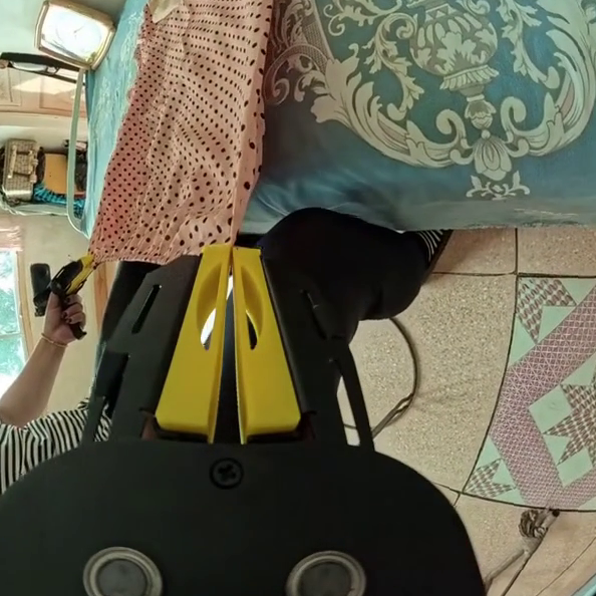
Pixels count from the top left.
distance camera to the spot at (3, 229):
78.2 inches
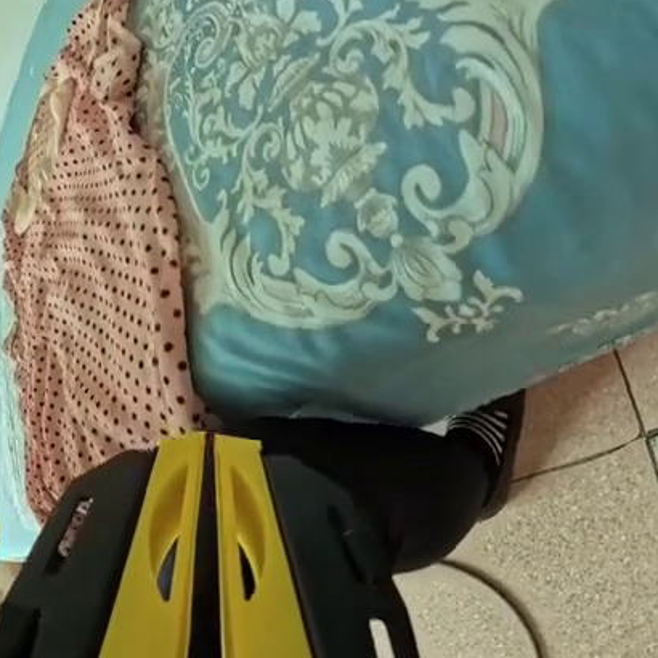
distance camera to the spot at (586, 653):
22.2 inches
